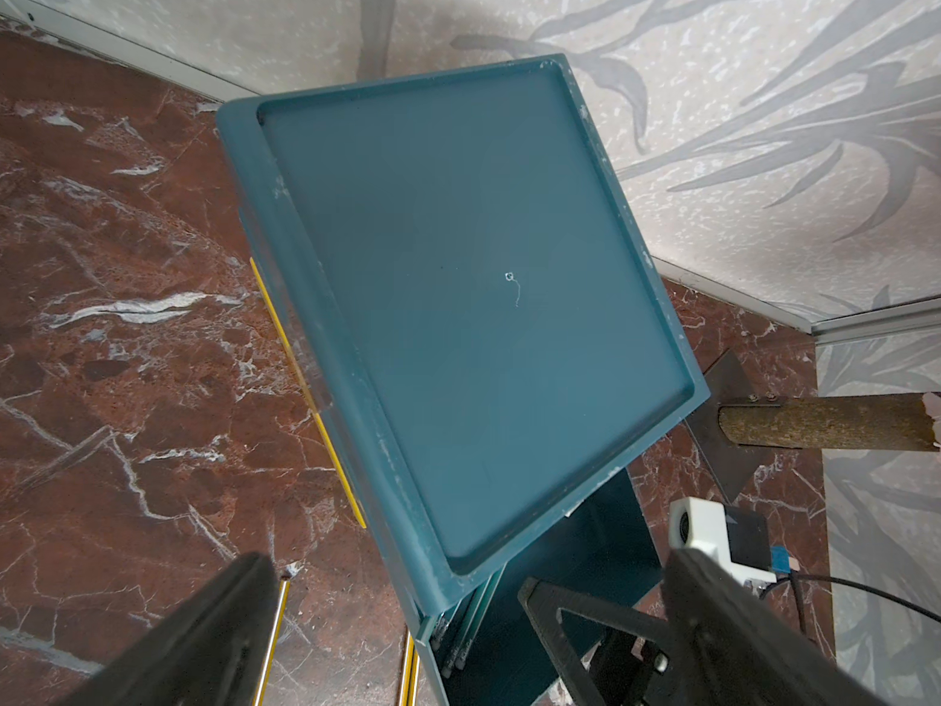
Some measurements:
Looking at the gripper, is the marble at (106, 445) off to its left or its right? left
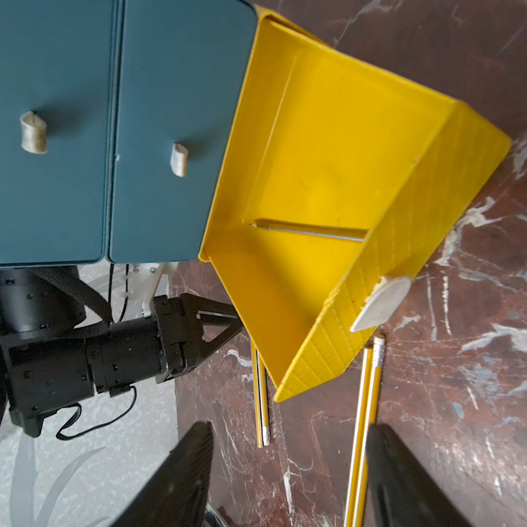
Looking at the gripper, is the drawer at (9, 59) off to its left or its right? left
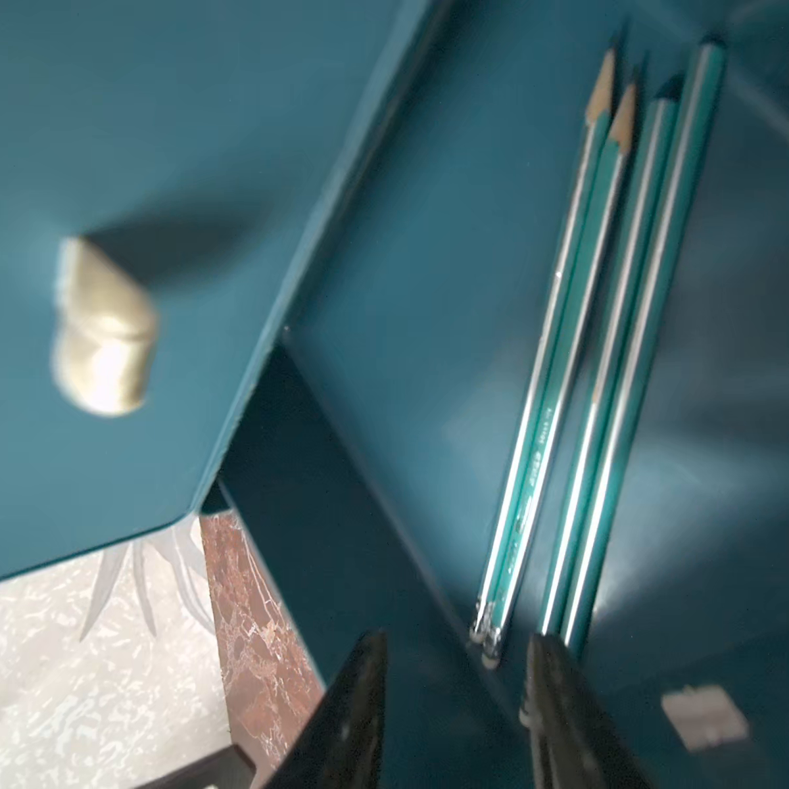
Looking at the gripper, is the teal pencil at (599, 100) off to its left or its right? right
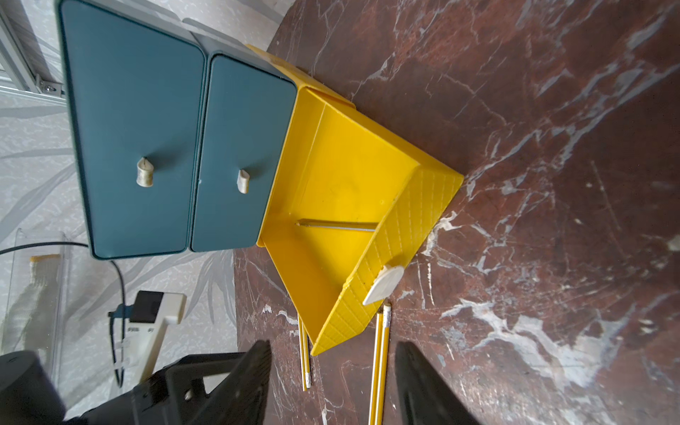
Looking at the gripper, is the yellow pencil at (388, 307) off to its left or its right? right
